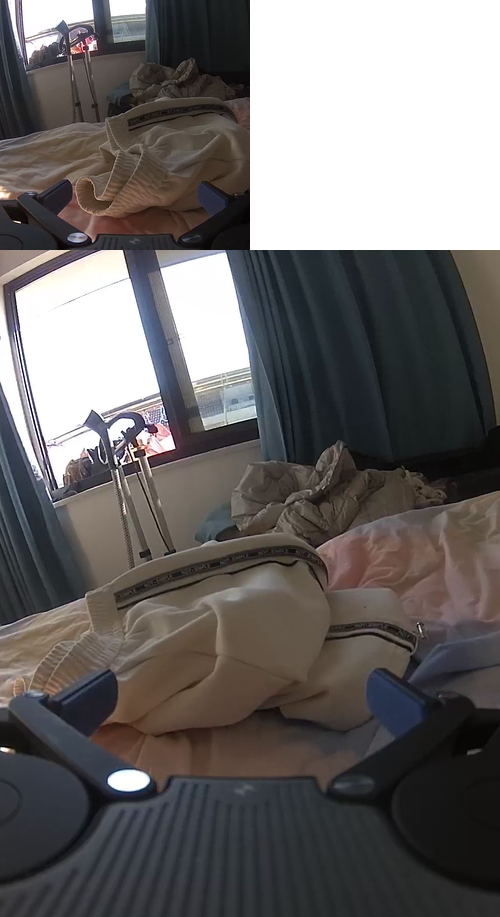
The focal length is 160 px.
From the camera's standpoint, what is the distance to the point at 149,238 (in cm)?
5.2

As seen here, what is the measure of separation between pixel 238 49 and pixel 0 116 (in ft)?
7.87

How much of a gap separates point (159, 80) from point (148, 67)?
11.9 cm

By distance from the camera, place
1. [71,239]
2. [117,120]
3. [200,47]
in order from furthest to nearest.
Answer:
[200,47] → [117,120] → [71,239]

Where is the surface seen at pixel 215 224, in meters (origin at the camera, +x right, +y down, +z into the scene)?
(0.041, 0.045, 0.054)

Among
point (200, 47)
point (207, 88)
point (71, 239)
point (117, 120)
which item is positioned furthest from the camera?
point (200, 47)

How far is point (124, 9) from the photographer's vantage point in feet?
3.98

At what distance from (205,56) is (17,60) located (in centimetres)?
168.1

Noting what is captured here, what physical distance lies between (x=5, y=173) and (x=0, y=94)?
1.34m

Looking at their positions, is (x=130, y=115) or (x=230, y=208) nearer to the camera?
(x=230, y=208)

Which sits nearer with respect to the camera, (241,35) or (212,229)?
(212,229)

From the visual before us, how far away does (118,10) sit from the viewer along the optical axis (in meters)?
1.22

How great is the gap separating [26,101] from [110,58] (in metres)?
0.87

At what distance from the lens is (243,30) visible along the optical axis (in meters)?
1.05

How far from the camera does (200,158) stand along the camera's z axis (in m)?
0.18

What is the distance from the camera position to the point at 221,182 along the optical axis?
178 mm

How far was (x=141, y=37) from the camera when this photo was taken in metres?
1.33

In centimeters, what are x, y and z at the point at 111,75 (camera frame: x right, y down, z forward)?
(-12.3, -43.8, 137.4)

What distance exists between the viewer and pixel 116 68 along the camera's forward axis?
1.36m

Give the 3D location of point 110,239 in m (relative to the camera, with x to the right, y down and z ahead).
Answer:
(-0.006, 0.045, 0.052)

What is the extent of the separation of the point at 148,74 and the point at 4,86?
1.30 meters

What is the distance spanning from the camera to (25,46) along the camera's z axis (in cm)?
118.4

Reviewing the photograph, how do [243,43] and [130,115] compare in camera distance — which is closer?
[130,115]
